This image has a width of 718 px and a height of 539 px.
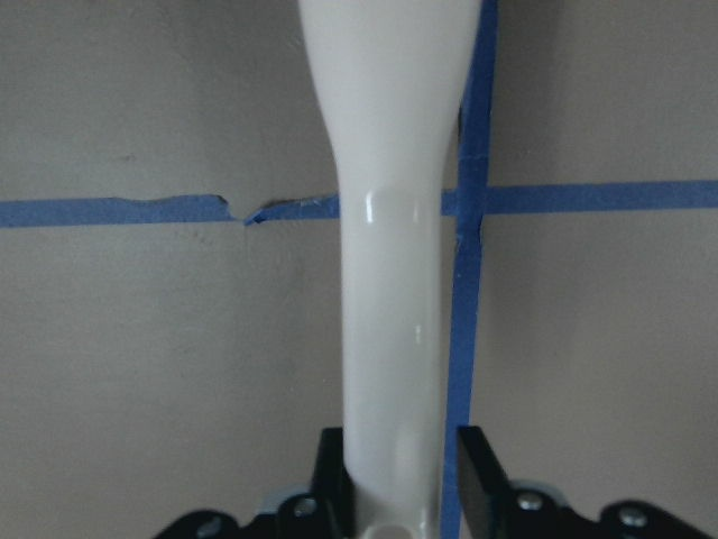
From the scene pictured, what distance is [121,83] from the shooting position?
163 millimetres

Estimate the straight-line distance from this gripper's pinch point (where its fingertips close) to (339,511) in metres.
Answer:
0.037

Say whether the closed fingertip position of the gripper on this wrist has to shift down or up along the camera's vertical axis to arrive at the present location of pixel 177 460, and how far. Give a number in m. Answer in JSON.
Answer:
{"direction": "down", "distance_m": 0.030}

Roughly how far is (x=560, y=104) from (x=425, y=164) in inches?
2.80

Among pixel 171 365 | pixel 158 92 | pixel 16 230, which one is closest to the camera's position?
pixel 158 92

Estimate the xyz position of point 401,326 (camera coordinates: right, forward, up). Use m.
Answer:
(0.009, 0.121, -0.013)

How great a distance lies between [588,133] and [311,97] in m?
0.088

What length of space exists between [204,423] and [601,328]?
0.170m

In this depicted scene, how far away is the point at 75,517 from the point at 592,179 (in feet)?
0.930

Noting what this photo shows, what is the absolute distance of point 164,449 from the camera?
237 millimetres

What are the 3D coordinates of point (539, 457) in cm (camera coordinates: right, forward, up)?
(7.9, 23.1, -8.3)

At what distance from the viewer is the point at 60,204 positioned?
0.183 metres

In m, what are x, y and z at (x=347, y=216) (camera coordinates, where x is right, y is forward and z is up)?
(-0.003, 0.123, 0.013)

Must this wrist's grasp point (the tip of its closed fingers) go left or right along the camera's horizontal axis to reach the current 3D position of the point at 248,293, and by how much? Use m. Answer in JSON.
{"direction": "left", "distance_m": 0.055}

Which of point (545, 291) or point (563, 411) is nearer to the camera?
point (545, 291)

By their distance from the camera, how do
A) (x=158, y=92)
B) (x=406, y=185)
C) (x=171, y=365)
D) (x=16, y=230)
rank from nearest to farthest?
(x=406, y=185)
(x=158, y=92)
(x=16, y=230)
(x=171, y=365)

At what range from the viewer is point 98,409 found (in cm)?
22.7

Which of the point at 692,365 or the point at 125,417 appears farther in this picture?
the point at 125,417

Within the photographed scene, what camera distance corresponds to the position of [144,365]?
0.705 feet

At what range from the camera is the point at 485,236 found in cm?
18.2

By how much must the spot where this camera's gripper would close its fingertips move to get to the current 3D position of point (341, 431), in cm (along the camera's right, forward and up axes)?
(-1.8, -0.6, 1.0)

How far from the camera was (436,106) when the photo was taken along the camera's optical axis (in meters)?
0.113

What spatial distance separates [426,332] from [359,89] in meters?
0.057

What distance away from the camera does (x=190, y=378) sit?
0.713 ft

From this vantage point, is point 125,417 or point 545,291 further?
point 125,417

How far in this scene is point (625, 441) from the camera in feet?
0.740

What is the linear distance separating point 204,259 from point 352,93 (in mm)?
102
